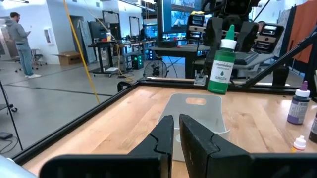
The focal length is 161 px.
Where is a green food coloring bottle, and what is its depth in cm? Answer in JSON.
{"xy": [221, 64], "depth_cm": 27.5}
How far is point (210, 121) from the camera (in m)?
0.46
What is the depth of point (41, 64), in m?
6.05
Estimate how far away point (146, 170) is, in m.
0.04
